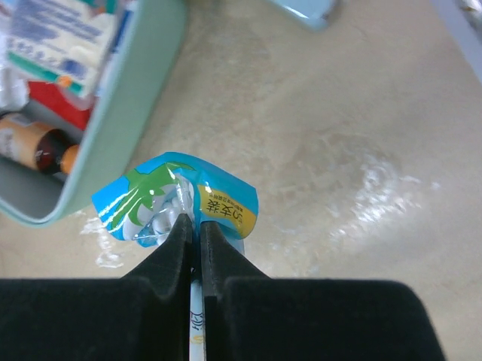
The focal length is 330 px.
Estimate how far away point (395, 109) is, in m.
0.245
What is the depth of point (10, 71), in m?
0.293
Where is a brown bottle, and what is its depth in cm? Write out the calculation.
Position in the image: (26, 141)
Edges: (22, 164), (39, 122)
Size in the image = sqrt((39 - 22)^2 + (164 - 122)^2) = 45 px
Real size ≈ 4.1 cm
Distance from the camera = focal length * real size / size in the image = 330 * 4.1 / 45 = 30.1 cm
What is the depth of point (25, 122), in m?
0.302
